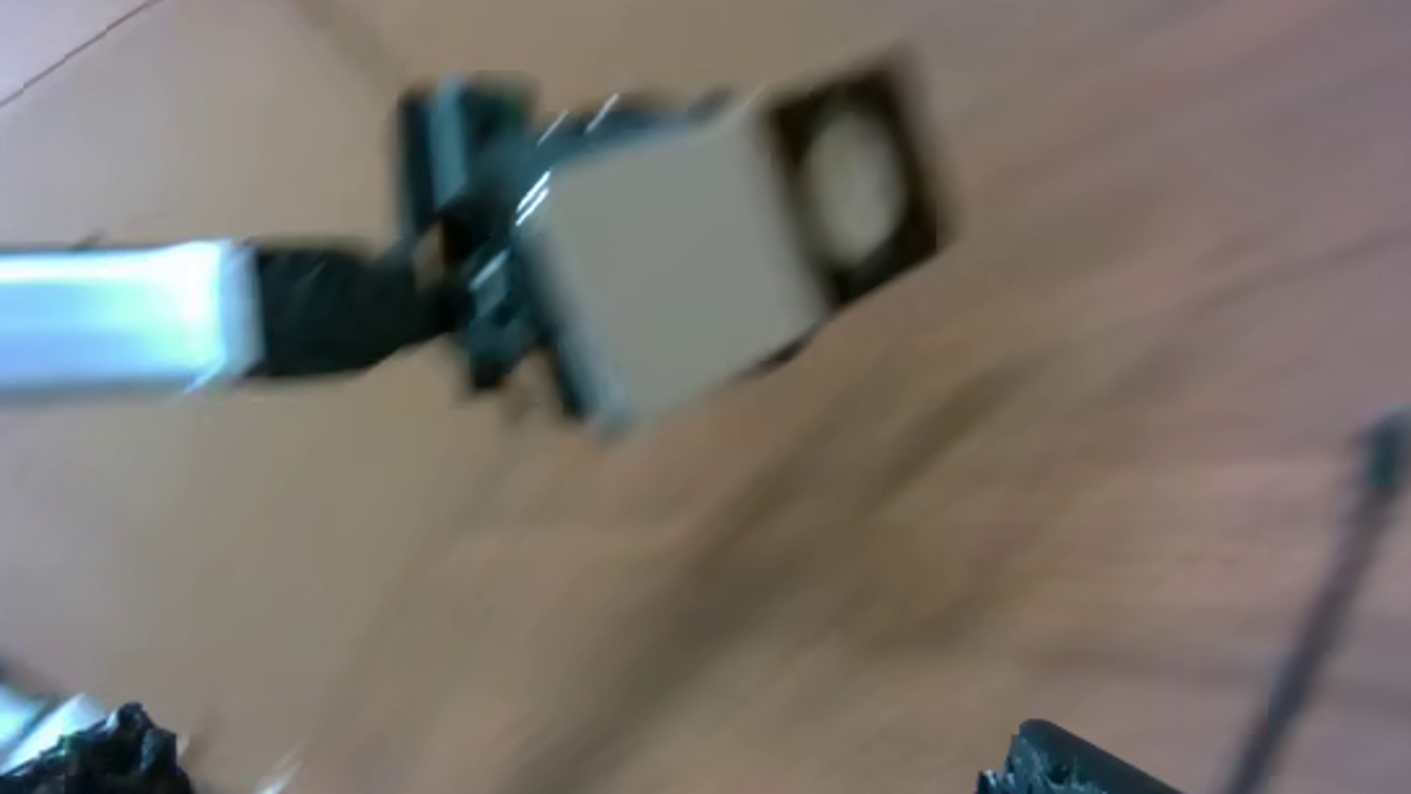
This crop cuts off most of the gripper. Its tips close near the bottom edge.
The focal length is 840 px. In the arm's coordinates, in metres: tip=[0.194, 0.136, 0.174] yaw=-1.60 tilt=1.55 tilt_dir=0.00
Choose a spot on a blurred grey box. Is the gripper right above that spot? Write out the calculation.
Blurred grey box: at (680, 221)
Going straight down, the gripper lands: below the image
Offset right in the image ≈ 0.033 m
Offset up in the image ≈ 0.173 m
Image right, in the arm's axes = (cos(yaw), sin(yaw)) = (cos(-1.60), sin(-1.60)) = (-0.029, -1.000)
Image up, in the arm's axes = (-sin(yaw), cos(yaw)) = (1.000, -0.029)
Move = offset right × image right + offset up × image up = 0.033 × (-0.029, -1.000) + 0.173 × (1.000, -0.029) = (0.172, -0.038) m
Goal = tip + move = (0.194, 0.136) + (0.172, -0.038) = (0.366, 0.098) m
Length of the move = √(0.172² + (-0.038)²) = 0.176 m
Lined up (within 0.02 m)? 0.176 ≥ 0.02, so no
